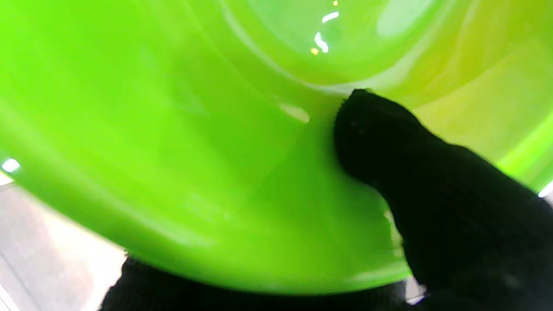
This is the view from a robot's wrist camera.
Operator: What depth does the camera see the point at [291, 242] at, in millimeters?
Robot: 86
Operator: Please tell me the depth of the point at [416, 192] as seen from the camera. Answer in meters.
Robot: 0.064
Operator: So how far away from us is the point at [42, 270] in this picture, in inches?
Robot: 19.4
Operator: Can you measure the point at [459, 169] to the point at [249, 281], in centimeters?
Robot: 5.6
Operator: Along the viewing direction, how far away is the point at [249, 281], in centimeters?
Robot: 7.8
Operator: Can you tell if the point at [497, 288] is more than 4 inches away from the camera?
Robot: Nope
